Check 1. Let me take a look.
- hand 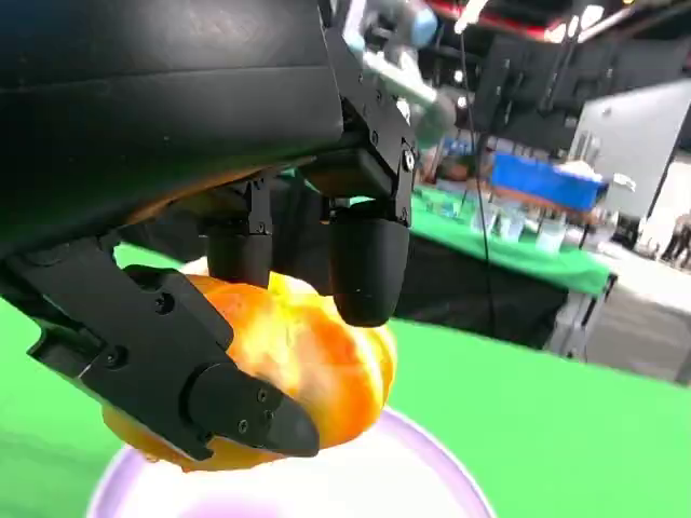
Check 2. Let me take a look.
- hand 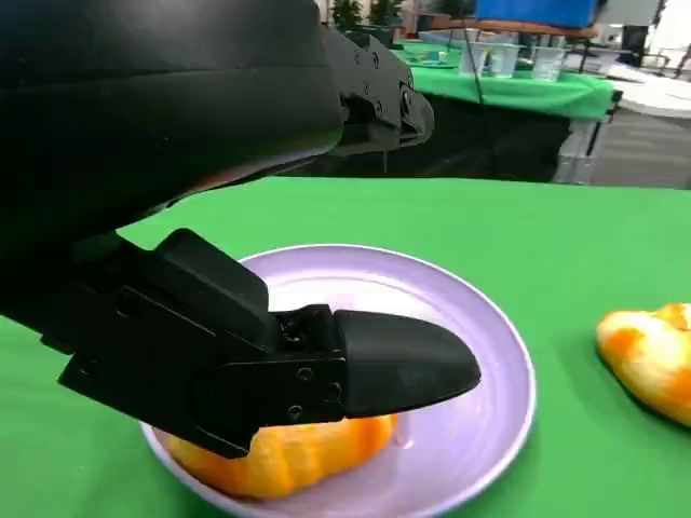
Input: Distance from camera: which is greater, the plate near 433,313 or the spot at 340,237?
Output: The spot at 340,237
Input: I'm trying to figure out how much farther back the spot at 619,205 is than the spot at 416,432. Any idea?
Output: 0.288 metres
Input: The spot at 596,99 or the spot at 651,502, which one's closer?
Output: The spot at 651,502
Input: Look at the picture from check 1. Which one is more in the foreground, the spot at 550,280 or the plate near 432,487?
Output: The plate near 432,487
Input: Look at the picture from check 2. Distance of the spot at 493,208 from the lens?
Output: 0.458 metres
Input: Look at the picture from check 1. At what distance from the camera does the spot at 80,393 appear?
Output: 0.273 metres
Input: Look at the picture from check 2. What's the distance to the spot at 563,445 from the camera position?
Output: 0.199 metres
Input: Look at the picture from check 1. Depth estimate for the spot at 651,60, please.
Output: 2.109 metres
